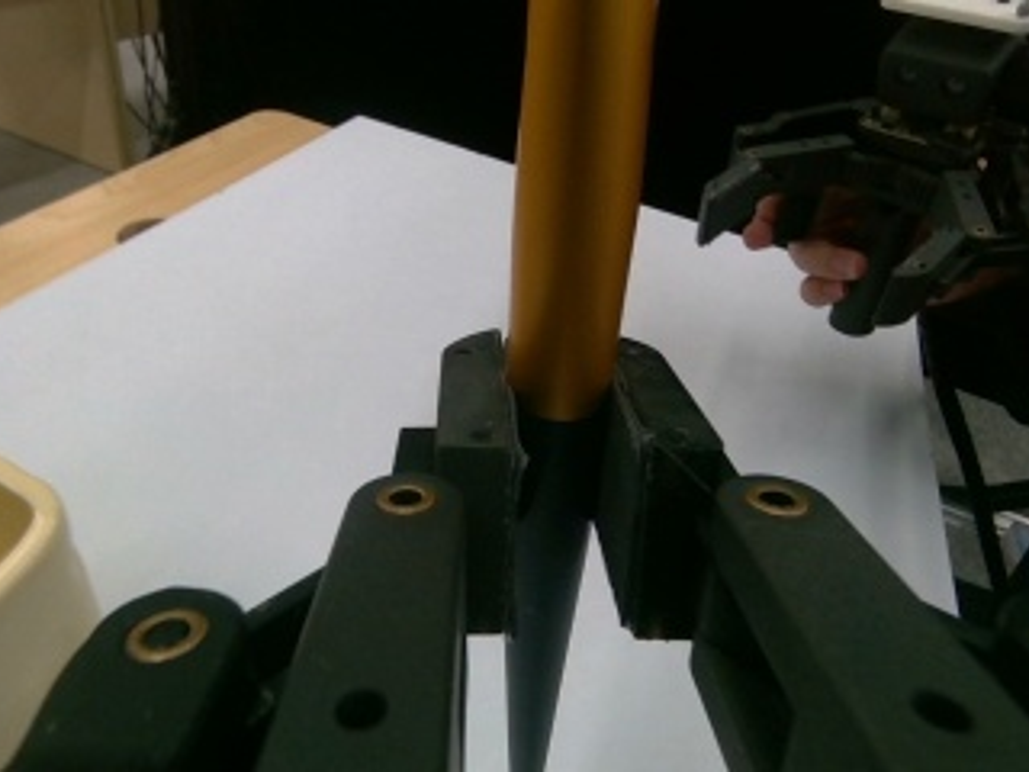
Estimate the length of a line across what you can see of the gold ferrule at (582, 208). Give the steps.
Real size ≈ 1.4 cm
Edge pixels: (516, 203), (635, 213)
Size in the image = √((635 - 516)² + (213 - 203)²) = 119 px
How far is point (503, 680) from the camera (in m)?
0.259
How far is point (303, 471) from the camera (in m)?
0.321
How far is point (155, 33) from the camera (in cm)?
172.7
